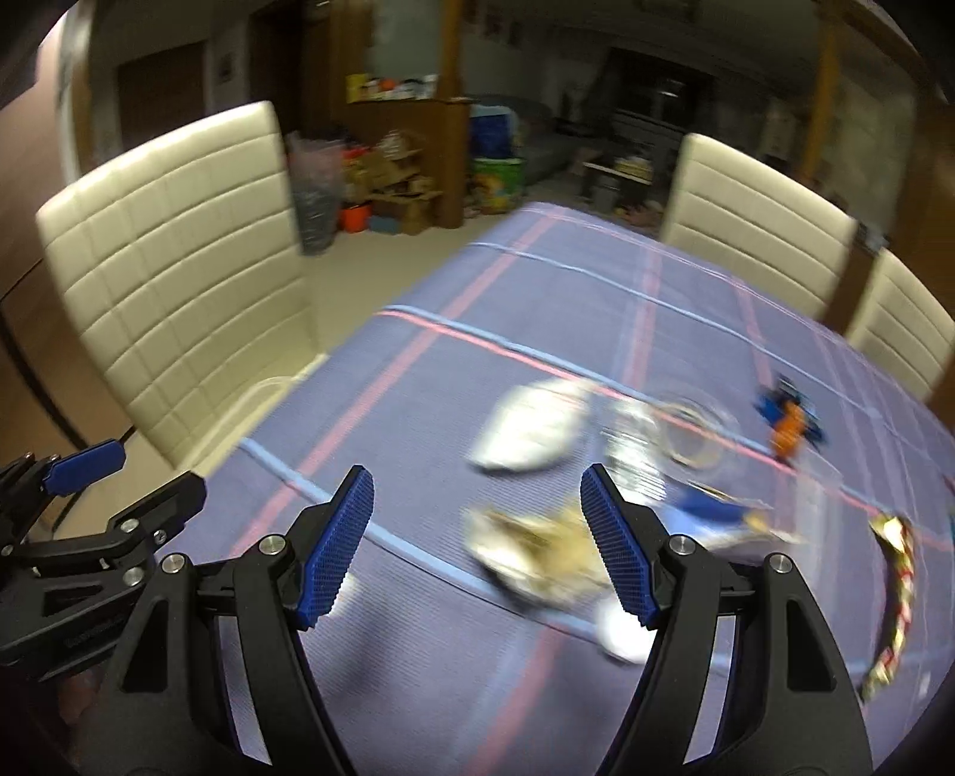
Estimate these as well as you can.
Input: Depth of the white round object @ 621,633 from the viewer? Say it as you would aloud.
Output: fourteen centimetres
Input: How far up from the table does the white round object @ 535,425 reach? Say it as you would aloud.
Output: three centimetres
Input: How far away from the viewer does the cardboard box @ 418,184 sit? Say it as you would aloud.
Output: two hundred centimetres
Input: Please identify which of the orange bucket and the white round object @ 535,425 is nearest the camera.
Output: the white round object
